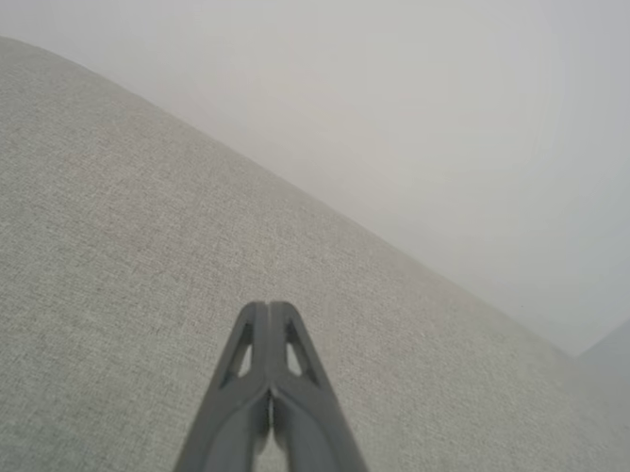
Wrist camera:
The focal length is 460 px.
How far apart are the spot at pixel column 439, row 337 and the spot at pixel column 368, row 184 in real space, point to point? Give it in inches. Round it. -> 14 in
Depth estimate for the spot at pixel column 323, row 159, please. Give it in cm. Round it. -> 67 cm
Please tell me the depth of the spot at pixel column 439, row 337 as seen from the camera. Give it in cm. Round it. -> 36 cm
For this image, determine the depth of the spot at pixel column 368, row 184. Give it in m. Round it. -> 0.68 m
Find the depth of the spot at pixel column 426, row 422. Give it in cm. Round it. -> 28 cm
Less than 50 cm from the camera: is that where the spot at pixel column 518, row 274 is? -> no
